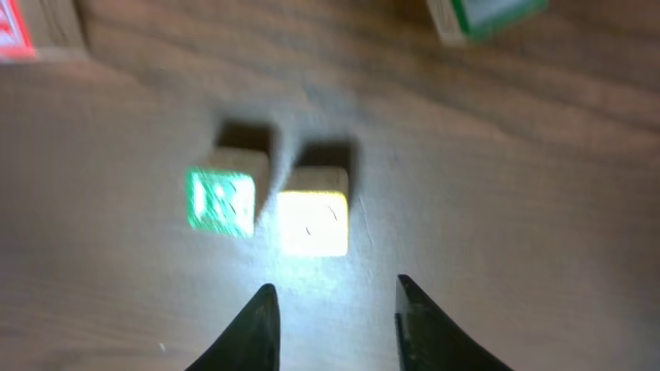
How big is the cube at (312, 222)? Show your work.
Physical size ≈ 4.2 cm
Endpoints: (312, 167), (312, 256)
Apparent size = 256 − 167 = 89 px
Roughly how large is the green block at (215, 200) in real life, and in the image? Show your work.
Physical size ≈ 3.0 cm
Endpoints: (188, 197), (255, 206)
Apparent size = √((255 − 188)² + (206 − 197)²) = 68 px
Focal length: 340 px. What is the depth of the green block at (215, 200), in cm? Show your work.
Distance from the camera = focal length × physical size / apparent size = 340 × 3.0 / 68 = 15.0 cm
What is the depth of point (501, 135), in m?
0.158
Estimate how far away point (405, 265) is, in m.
0.190
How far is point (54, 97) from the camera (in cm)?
16.5
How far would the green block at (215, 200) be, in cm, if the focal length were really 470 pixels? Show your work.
Distance from the camera = focal length × physical size / apparent size = 470 × 3.0 / 68 = 20.7 cm
